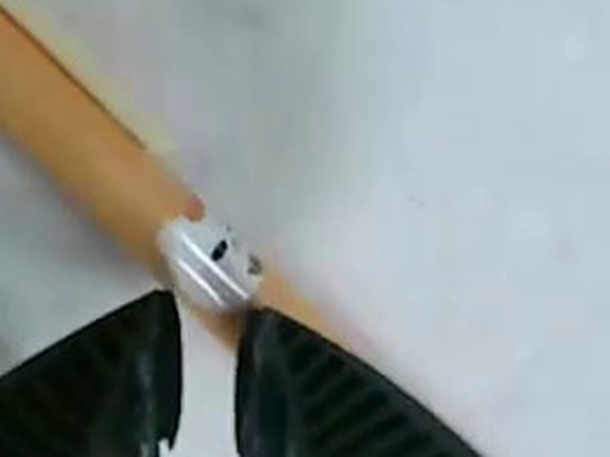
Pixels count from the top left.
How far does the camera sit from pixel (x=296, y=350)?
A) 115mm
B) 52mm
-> A
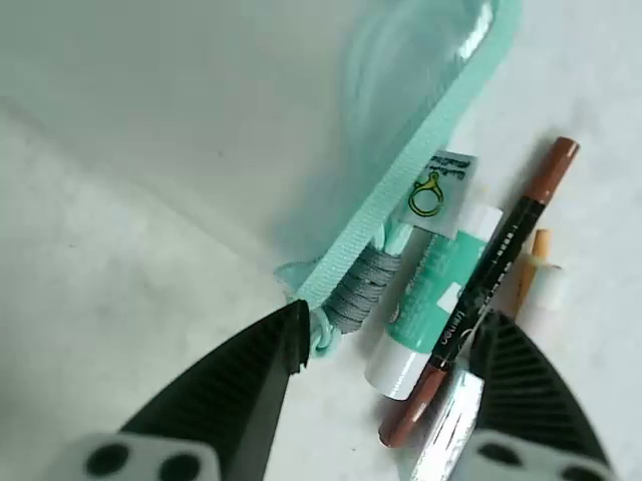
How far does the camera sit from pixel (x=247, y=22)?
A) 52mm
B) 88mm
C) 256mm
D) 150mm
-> D
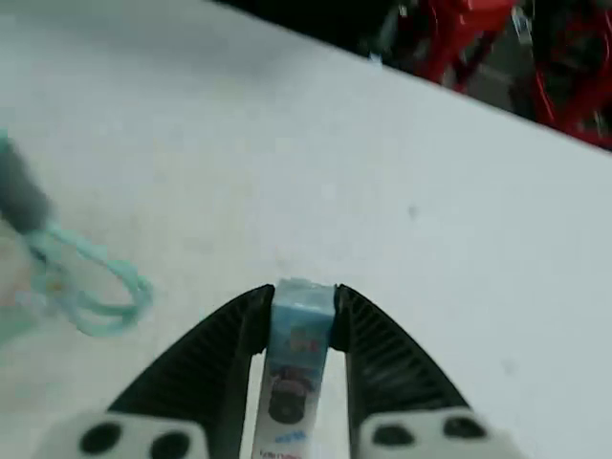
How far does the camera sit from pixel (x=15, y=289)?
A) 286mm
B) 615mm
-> A
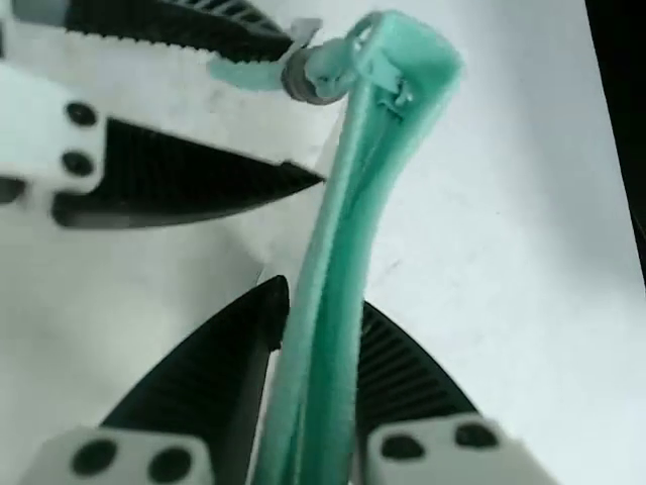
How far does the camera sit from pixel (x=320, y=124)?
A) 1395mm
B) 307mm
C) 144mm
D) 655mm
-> B
